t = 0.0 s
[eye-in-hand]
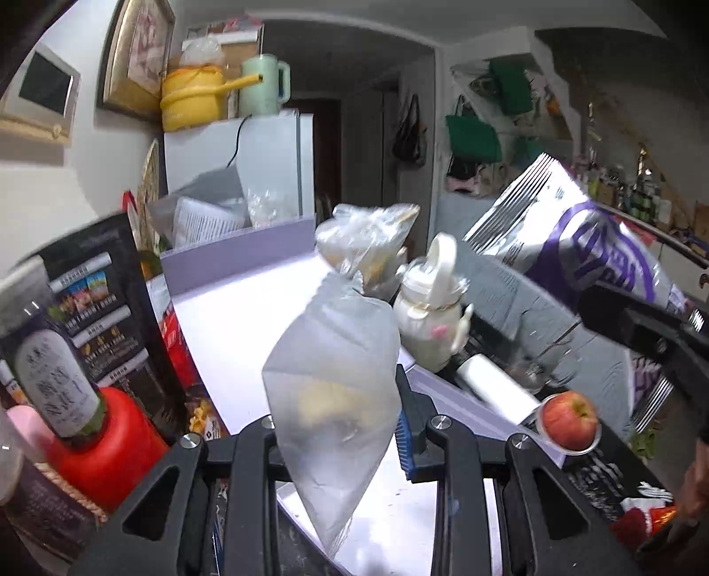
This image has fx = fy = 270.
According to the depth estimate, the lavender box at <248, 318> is 29 centimetres from the camera.
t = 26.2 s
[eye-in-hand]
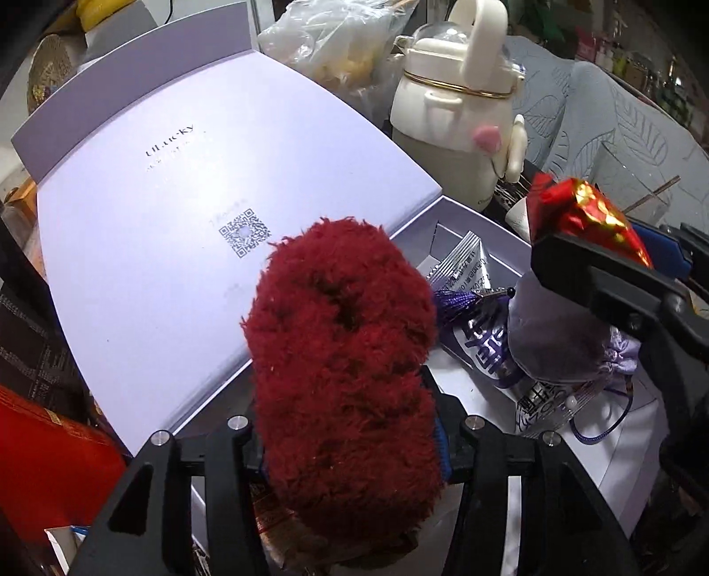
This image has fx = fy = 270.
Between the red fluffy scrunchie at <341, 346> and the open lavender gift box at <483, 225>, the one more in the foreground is the red fluffy scrunchie.
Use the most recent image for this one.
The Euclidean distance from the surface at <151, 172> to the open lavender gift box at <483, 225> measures 19 centimetres.
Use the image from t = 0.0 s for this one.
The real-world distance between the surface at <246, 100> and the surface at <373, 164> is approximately 252 centimetres.
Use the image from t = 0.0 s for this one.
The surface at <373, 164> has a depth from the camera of 293 centimetres.
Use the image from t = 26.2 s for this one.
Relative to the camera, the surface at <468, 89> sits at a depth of 12 centimetres.
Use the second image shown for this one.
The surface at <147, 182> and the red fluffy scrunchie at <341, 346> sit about 14 centimetres from each other.
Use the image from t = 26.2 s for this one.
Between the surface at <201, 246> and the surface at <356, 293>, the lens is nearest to the surface at <356, 293>.
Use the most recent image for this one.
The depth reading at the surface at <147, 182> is 11 centimetres.
